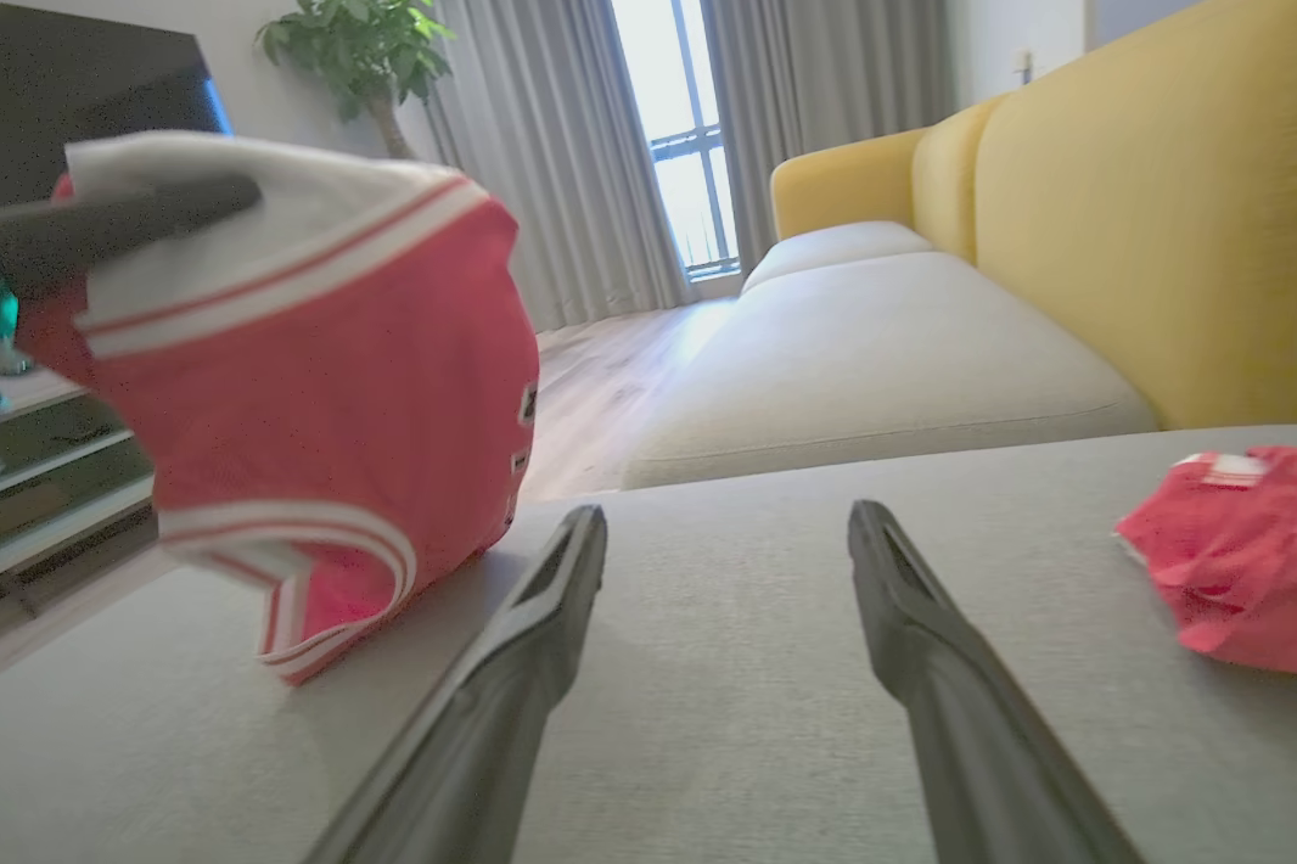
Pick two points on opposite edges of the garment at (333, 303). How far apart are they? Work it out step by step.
True size ≈ 16.5 cm
Endpoints: (140, 443), (487, 192)
Size in the image = sqrt((487 - 140)^2 + (443 - 192)^2) = 428 px
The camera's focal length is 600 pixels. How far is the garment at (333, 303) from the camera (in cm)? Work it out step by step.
Distance = focal length * true size / size in the image = 600 * 16.5 / 428 = 23.1 cm
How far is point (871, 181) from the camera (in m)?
2.515
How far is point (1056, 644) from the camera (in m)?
0.245
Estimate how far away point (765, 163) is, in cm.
339.5
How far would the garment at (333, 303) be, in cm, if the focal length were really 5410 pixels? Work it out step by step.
Distance = focal length * true size / size in the image = 5410 * 16.5 / 428 = 208.6 cm
